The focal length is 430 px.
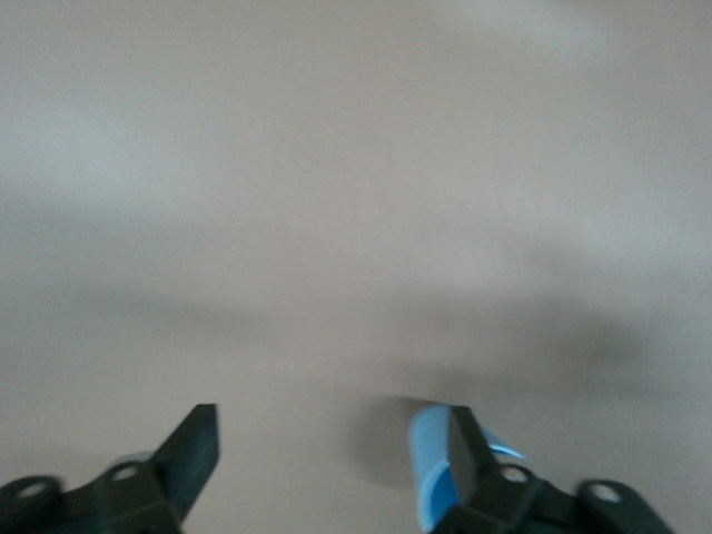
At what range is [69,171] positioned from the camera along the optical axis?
1.136ft

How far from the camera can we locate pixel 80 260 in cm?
35.2

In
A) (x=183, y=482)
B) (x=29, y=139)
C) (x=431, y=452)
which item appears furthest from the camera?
(x=29, y=139)

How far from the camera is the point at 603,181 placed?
0.373 meters

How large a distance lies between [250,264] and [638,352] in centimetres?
35.4

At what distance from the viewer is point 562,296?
1.245 feet

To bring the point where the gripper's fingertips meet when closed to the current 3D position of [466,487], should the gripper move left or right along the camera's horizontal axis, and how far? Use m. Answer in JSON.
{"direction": "right", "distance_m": 0.041}

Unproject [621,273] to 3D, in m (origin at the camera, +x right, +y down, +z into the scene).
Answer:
(0.233, 0.001, 0.381)

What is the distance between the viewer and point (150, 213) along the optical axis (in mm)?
353

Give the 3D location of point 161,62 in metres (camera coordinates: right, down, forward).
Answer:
(-0.159, -0.168, 0.345)

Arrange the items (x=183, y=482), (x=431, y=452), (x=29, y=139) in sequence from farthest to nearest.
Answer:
(x=29, y=139) > (x=431, y=452) > (x=183, y=482)

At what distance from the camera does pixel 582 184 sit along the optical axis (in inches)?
14.66

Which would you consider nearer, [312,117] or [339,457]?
[312,117]

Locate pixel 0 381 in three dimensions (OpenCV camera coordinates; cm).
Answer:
(-29.8, 9.1, 35.6)

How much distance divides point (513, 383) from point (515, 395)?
12mm

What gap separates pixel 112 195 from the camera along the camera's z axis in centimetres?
35.0

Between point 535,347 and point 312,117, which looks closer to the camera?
point 312,117

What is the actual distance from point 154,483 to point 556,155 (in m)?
0.377

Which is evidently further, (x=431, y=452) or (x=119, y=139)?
(x=119, y=139)

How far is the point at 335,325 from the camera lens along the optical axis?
1.216ft

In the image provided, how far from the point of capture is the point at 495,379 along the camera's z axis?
383mm

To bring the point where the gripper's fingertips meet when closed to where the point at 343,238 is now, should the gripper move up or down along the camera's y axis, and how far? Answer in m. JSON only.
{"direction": "up", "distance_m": 0.090}

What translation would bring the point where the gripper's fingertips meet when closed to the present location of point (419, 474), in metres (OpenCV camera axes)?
(0.052, 0.078, 0.133)

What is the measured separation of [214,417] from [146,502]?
0.190ft

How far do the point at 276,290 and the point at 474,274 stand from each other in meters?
0.171

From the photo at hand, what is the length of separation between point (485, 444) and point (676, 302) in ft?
1.193

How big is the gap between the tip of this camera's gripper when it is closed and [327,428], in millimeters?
227
